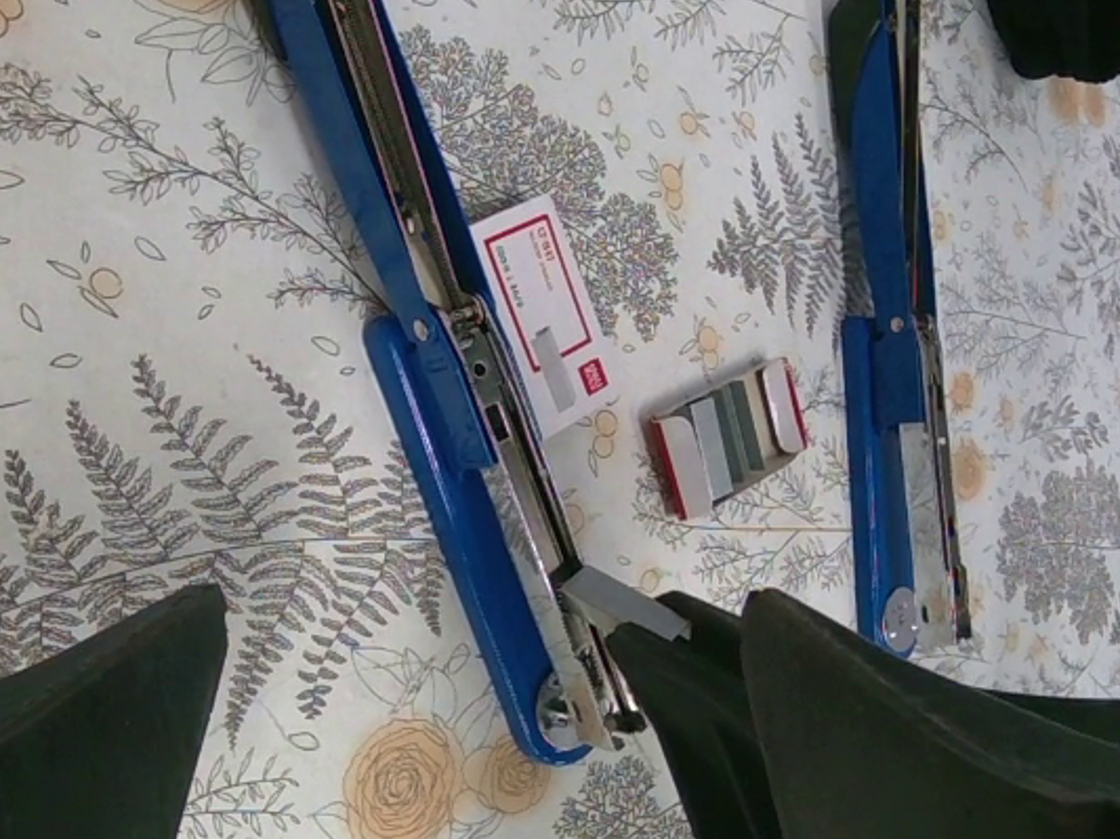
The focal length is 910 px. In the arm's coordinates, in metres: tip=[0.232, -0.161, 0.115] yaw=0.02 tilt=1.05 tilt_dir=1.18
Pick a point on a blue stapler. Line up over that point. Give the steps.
Blue stapler: pixel (898, 442)
Going straight down, the gripper lands at: (255, 578)
Offset right in the image ≈ 0.271 m
Offset up in the image ≈ 0.051 m
Image right, in the arm's axes = (cos(yaw), sin(yaw)) = (cos(0.02), sin(0.02)) = (1.000, 0.020)
Image up, in the arm's axes = (-sin(yaw), cos(yaw)) = (-0.020, 1.000)
Move = offset right × image right + offset up × image up = 0.271 × (1.000, 0.020) + 0.051 × (-0.020, 1.000) = (0.270, 0.056) m
Goal = tip + move = (0.232, -0.161) + (0.270, 0.056) = (0.502, -0.105) m
Distance to move = √(0.270² + 0.056²) = 0.276 m
Lined up before the move (within 0.02 m)? 0.276 ≥ 0.02, so no
